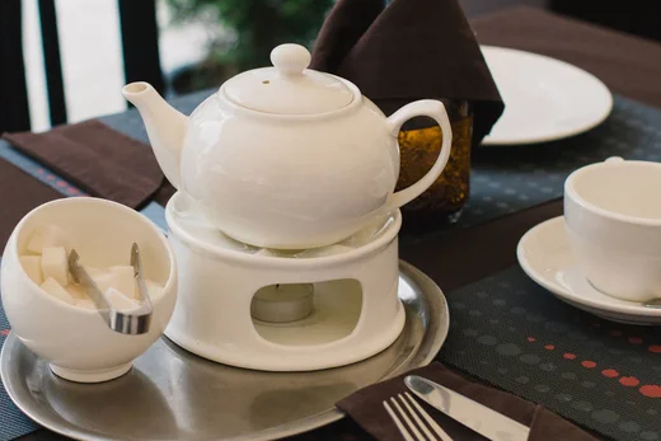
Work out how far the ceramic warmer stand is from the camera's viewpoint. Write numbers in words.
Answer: One hundred one centimetres
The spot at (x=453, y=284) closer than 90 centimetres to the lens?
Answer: No
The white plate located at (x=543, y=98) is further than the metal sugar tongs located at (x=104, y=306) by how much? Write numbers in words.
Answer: Fifty-two centimetres
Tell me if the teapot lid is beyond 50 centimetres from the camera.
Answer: Yes
